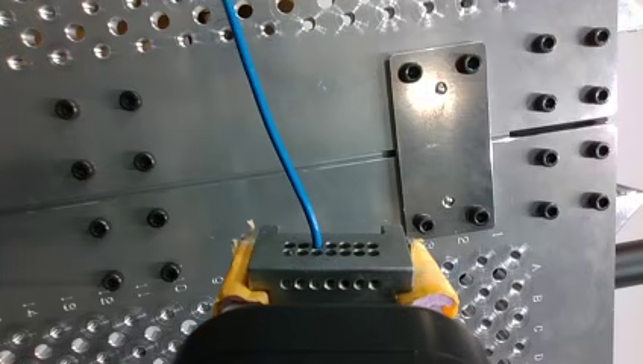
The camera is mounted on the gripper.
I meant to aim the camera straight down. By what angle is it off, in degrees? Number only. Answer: 13
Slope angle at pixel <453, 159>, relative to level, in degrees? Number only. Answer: 1
